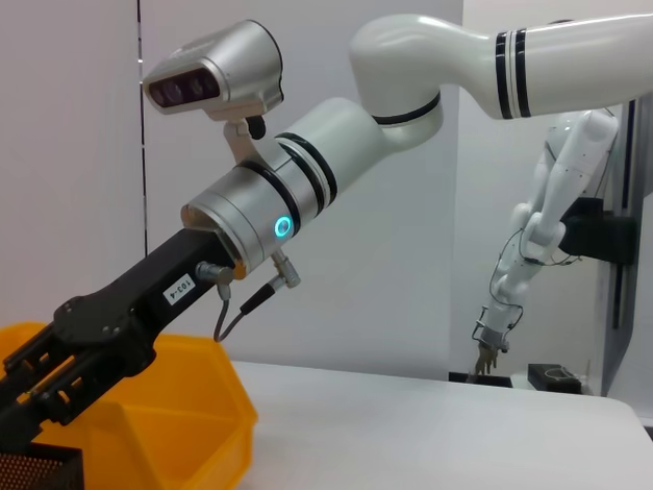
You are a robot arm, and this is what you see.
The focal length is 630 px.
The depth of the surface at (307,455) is 22.7 in.
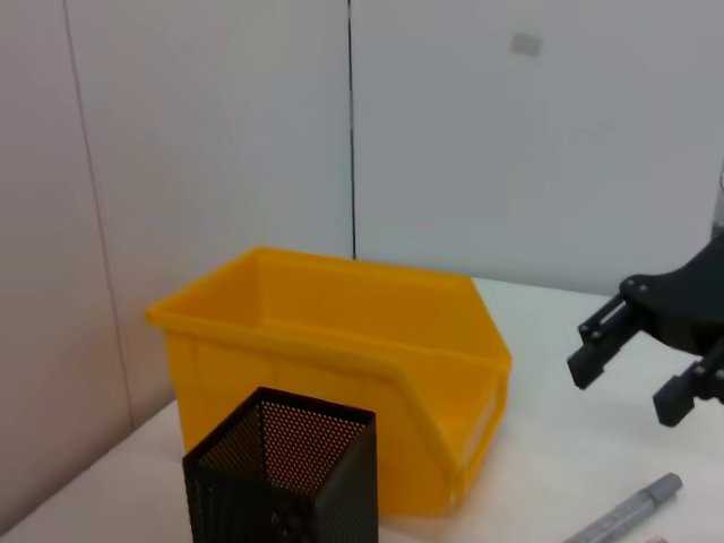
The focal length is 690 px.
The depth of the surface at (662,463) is 19.5 in.
